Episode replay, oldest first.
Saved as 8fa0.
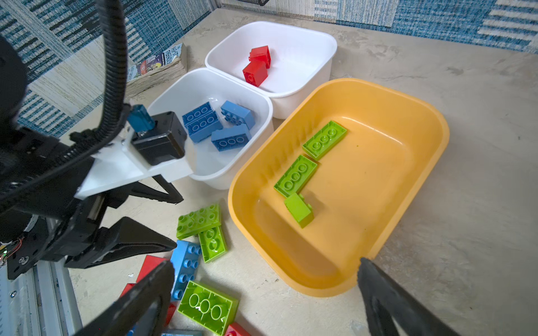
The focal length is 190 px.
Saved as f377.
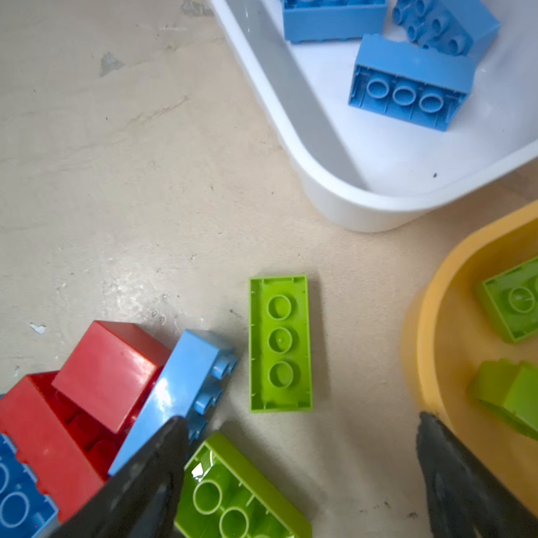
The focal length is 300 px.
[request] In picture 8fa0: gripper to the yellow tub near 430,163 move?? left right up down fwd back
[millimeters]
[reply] right: 164, then up: 6, then forward: 104
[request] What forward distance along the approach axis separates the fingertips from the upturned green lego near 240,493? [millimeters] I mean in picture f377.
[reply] 18
